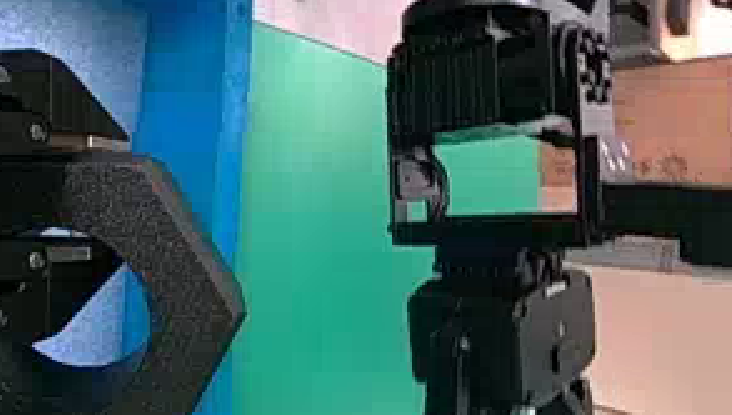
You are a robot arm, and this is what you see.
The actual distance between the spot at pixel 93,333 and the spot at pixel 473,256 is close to 26 centimeters.
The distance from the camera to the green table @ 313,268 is 53 centimeters.
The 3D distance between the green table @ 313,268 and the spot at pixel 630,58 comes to 199 centimeters.
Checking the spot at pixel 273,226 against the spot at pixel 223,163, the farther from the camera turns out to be the spot at pixel 273,226.
